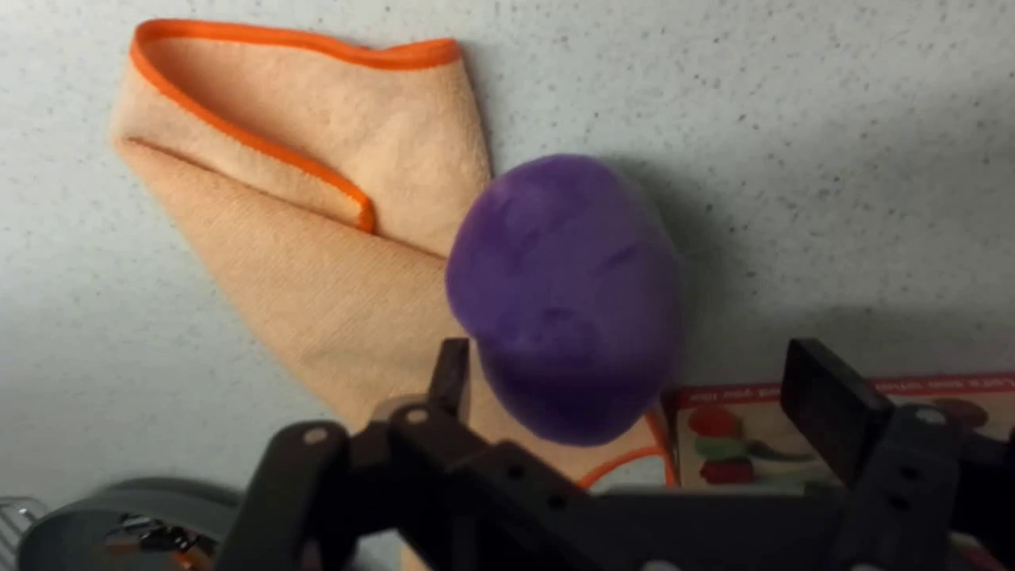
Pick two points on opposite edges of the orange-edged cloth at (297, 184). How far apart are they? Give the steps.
Real size: about 12.3 cm
Edges: (285, 364), (308, 33)
Size in pixels = sqrt((308 - 285)^2 + (364 - 33)^2) = 332 px
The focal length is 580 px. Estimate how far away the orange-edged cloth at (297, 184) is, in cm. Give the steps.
Depth = focal length * real size / size in pixels = 580 * 12.3 / 332 = 21.5 cm
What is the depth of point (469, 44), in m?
0.18
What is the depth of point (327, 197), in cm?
20.7
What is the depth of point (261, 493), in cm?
9.3
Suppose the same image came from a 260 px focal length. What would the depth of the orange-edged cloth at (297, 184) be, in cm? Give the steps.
Depth = focal length * real size / size in pixels = 260 * 12.3 / 332 = 9.6 cm
